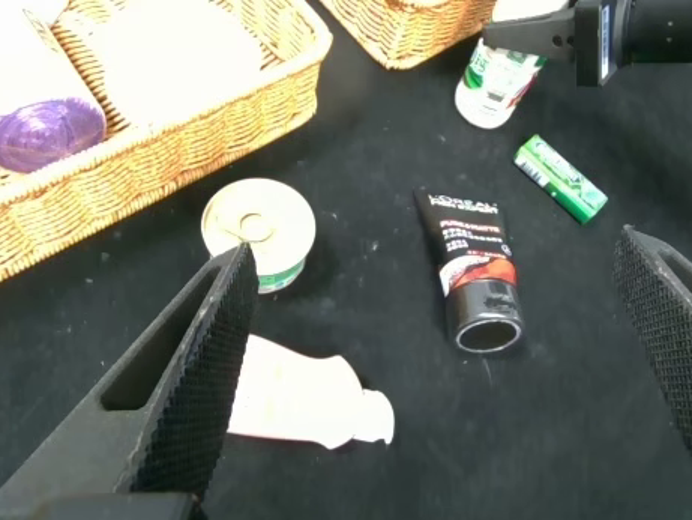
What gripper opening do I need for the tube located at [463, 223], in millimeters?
49

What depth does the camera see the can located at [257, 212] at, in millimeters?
292

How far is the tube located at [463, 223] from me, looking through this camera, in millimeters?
343

